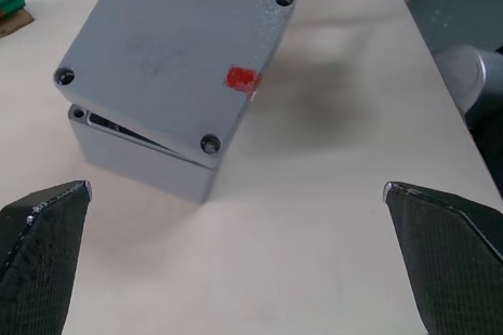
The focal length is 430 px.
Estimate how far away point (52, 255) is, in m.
0.08
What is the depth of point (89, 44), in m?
0.17
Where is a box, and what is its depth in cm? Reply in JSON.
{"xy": [139, 159], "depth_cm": 19.4}
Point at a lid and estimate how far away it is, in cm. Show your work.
Pixel: (173, 44)
Edges: (96, 5), (258, 84)
Apparent size = sqrt((258 - 96)**2 + (84 - 5)**2) = 180 px
Physical size ~ 7.3 cm
Depth = focal length * physical size / apparent size = 430 * 7.3 / 180 = 17.4 cm
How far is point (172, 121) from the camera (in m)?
0.16
